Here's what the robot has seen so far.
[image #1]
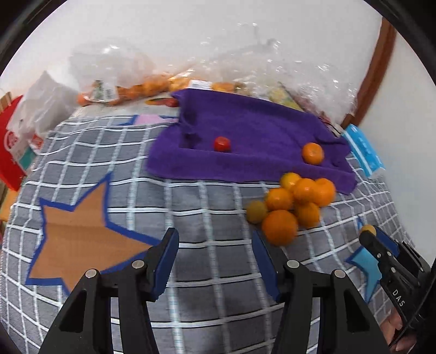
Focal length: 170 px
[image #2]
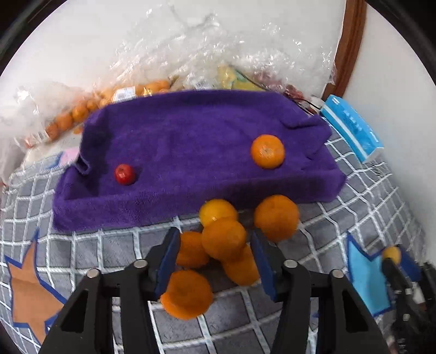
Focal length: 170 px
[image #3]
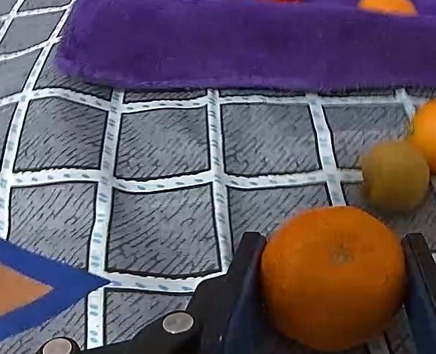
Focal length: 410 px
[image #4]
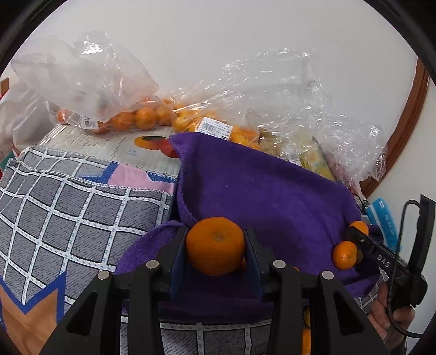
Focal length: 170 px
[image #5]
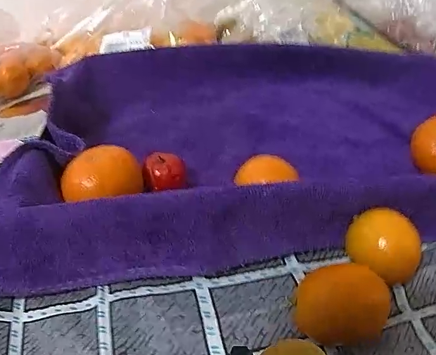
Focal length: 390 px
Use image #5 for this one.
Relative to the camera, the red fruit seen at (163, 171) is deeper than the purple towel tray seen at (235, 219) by 38 millimeters.
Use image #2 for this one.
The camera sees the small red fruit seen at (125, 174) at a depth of 163 millimeters.
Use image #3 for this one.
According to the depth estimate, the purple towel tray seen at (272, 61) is 162 millimeters from the camera.
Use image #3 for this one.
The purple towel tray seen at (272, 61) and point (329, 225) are 85 millimeters apart.
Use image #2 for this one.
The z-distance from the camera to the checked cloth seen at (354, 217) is 165 millimeters.
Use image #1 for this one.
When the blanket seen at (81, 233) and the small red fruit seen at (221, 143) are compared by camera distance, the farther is the small red fruit.
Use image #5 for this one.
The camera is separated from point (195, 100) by 300 millimeters.
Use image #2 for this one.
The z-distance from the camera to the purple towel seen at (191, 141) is 220 millimeters.
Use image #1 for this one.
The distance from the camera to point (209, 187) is 204 millimeters.
